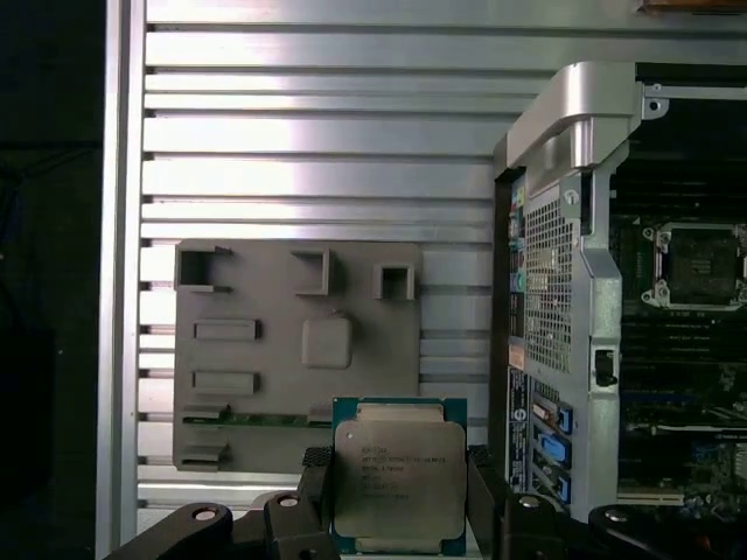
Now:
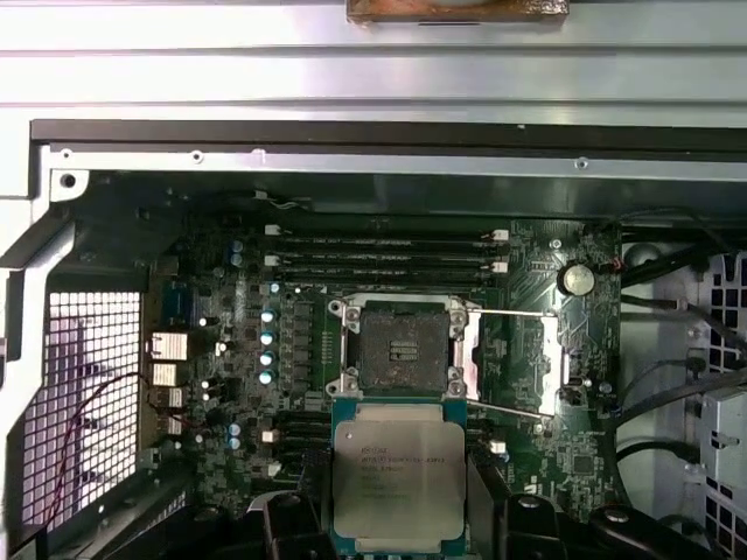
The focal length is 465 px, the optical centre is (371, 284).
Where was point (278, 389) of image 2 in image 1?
hidden
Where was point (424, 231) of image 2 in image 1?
[715, 175]
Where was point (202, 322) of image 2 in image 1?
hidden
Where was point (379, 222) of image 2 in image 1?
[682, 168]
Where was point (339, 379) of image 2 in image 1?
[652, 289]
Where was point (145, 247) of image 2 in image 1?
hidden
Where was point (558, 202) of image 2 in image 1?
out of view
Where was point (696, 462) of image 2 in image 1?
out of view
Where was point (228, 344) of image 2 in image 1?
hidden
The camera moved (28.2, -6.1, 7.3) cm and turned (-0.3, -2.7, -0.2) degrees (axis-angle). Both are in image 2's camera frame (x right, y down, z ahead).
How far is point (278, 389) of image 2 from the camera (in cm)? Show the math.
In image 1: hidden, so can't triangulate
Depth by eye ≈ 31.6 cm
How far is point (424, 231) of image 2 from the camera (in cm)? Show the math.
In image 1: (715, 175)
Lens distortion: small
With the camera's turn undone = (715, 175) rotated by (0.3, 2.7, 0.2) degrees = (751, 170)
Parallax in x = 751 - 424 = 327 px
Pixels from centre = 751 - 371 = 380 px
Depth = (focal length × move right - pixels from centre × move ahead) / parallax = (465 × 28.2 - 380 × 7.3) / 327 = (13113 - 2774) / 327 = 10339 / 327 = 31.6 cm
